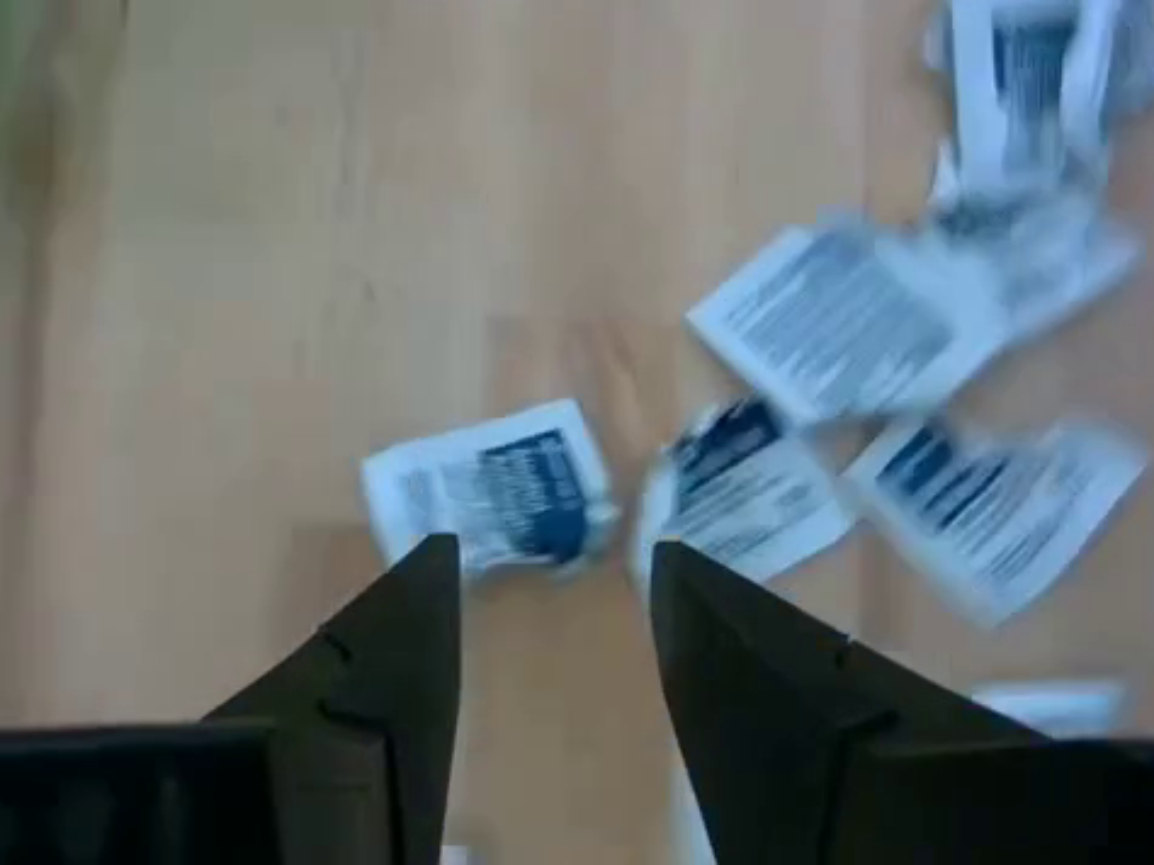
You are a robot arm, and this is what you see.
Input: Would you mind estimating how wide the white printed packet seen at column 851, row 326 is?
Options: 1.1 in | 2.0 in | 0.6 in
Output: 2.0 in
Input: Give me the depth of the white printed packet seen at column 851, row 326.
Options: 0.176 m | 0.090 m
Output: 0.176 m
